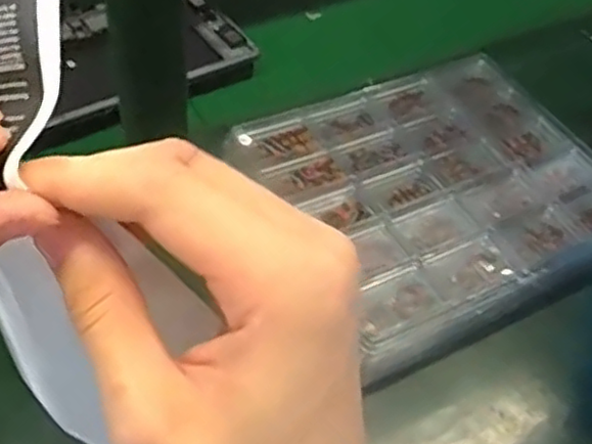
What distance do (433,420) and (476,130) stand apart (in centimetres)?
24.2

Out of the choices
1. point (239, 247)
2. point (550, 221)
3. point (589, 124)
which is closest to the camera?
point (239, 247)

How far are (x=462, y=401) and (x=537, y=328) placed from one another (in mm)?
84

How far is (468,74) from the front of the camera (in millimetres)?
636

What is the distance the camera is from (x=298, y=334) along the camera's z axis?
0.167 meters

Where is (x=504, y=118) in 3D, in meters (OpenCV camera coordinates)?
(0.179, -0.089, 0.602)

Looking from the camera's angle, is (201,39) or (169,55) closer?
(169,55)

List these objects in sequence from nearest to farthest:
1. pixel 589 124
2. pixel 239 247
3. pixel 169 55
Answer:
pixel 239 247 → pixel 169 55 → pixel 589 124

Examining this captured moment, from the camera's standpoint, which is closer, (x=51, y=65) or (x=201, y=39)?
(x=51, y=65)

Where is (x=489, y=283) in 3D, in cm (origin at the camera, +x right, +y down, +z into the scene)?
(13.2, 4.2, 48.1)

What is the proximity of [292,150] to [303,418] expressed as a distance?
1.247 ft

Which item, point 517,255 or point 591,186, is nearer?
point 517,255

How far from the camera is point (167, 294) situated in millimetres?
217

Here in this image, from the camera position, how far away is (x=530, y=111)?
0.611 metres

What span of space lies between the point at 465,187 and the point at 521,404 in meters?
0.170

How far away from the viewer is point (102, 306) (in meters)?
0.177

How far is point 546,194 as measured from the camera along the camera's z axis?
0.544 meters

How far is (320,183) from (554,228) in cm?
17.8

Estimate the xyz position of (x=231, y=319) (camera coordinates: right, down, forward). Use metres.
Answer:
(-0.016, 0.024, 0.170)

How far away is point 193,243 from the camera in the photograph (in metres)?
0.168

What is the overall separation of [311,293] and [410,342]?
31.2 centimetres

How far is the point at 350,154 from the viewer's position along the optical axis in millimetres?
552

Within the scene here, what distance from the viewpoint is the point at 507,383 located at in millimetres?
557
